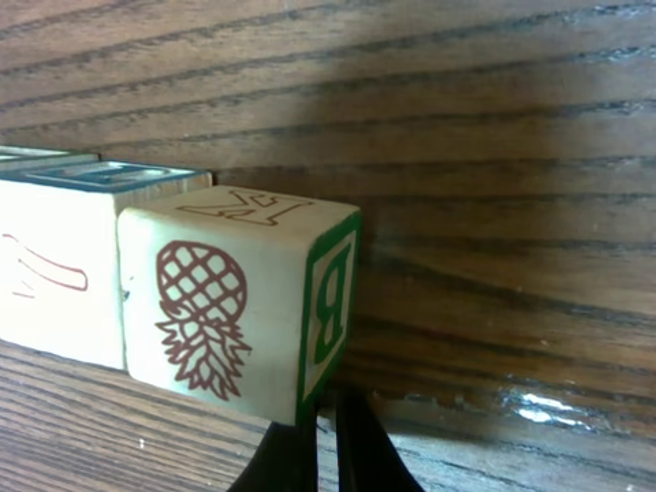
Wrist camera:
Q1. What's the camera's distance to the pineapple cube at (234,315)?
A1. The depth is 6.6 cm.

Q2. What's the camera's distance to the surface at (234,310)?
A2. The depth is 6.6 cm.

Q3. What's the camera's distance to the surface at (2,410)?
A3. The depth is 13.9 cm.

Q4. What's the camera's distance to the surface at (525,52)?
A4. The depth is 6.9 cm.

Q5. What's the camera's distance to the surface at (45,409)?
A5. The depth is 13.2 cm.

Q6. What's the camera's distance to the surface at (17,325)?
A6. The depth is 7.9 cm.

